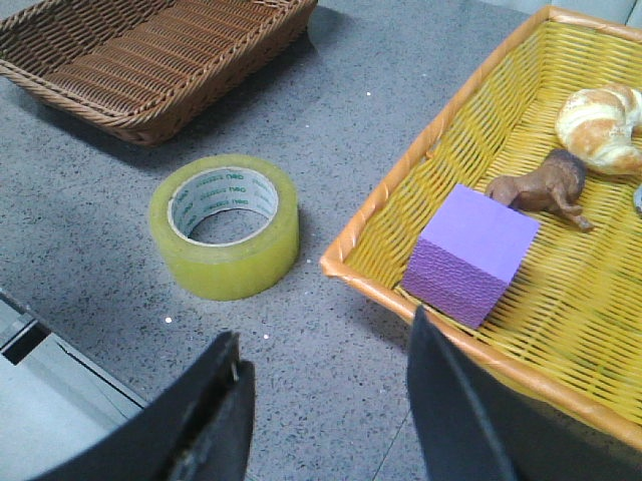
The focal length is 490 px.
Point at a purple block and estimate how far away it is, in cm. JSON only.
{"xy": [471, 248], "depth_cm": 30.6}
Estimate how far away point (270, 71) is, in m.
0.560
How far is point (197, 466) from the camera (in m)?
0.074
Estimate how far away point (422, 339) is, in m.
0.103
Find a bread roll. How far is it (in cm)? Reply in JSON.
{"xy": [598, 119], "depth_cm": 41.4}
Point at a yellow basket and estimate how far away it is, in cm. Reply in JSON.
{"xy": [560, 340], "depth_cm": 33.8}
